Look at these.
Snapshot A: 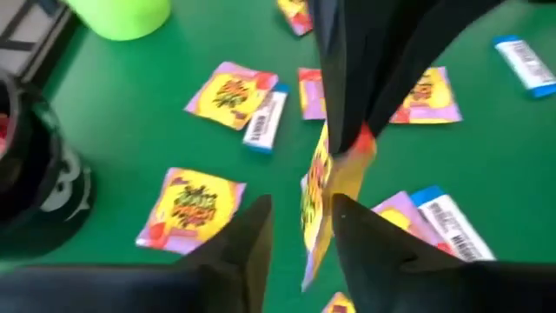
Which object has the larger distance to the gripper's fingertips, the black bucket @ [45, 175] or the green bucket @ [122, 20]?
green bucket
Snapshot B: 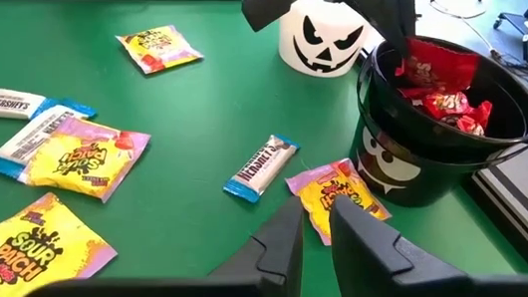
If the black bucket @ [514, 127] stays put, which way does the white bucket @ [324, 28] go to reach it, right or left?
right
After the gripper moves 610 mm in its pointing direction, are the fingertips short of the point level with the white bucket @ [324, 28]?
no
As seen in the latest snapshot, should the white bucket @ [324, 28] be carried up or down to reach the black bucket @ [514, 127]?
down
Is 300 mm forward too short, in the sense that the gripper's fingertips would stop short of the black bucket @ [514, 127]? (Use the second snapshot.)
no
